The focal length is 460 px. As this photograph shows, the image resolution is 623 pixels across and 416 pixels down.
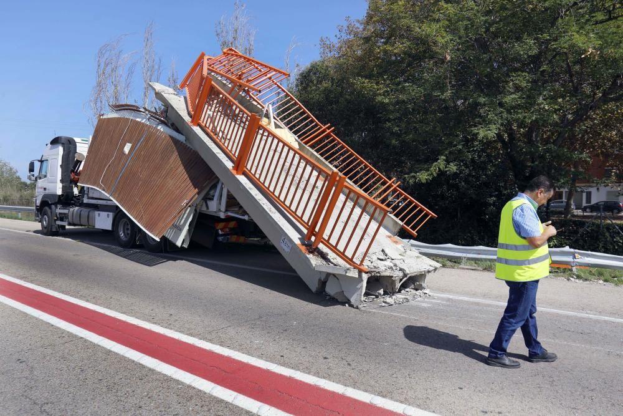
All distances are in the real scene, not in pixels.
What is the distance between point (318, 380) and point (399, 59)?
1205 cm

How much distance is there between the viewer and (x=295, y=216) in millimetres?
7121

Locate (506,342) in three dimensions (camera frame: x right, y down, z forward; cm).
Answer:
(180, 124, 421)

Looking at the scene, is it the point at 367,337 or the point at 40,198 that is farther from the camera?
the point at 40,198

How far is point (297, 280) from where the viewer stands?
8164mm

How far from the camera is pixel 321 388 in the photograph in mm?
3830

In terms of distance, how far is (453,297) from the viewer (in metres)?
7.05

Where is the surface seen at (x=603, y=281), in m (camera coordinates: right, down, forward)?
(5.22, 1.31, 8.15)

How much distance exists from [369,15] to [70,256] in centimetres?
1260

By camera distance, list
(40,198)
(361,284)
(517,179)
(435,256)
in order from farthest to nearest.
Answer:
(40,198) → (517,179) → (435,256) → (361,284)

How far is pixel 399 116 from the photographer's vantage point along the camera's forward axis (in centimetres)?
1302

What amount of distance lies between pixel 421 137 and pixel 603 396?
9.21 m

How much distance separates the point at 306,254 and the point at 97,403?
362 centimetres

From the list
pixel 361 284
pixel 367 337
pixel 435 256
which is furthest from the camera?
pixel 435 256

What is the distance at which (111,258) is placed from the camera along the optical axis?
10.4 m

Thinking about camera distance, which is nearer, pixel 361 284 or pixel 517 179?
pixel 361 284

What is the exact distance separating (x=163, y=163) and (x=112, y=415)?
23.0 ft

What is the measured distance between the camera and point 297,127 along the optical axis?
10.8 meters

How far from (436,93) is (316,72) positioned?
24.4 feet

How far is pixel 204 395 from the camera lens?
12.2ft

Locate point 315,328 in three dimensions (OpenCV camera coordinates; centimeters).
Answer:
(5, 144, 546)

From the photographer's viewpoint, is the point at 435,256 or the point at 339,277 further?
the point at 435,256

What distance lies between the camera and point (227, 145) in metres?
8.84
